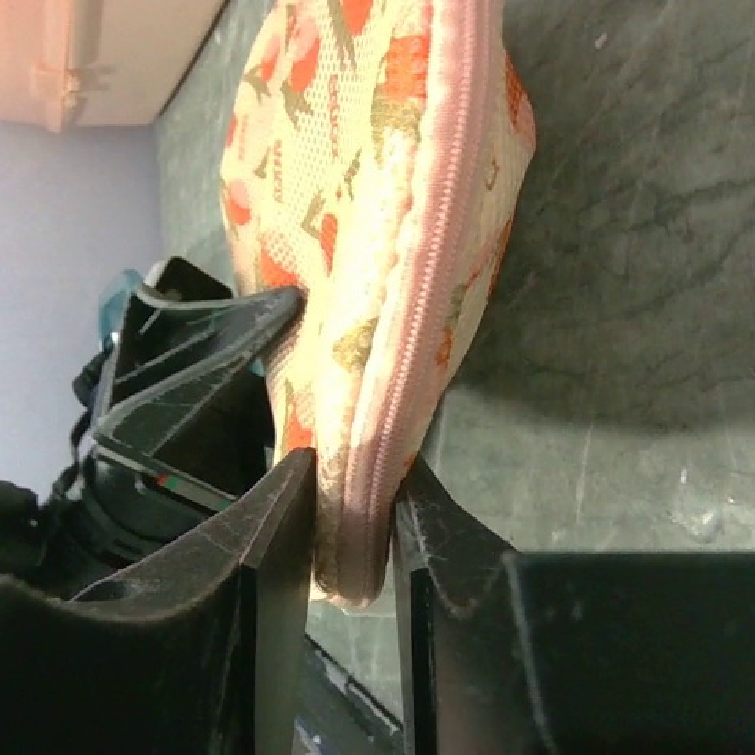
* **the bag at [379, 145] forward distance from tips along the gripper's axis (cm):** 2
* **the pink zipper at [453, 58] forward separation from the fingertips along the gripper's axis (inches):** 1
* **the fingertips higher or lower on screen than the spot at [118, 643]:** higher
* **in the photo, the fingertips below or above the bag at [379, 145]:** below
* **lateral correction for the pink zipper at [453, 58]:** right
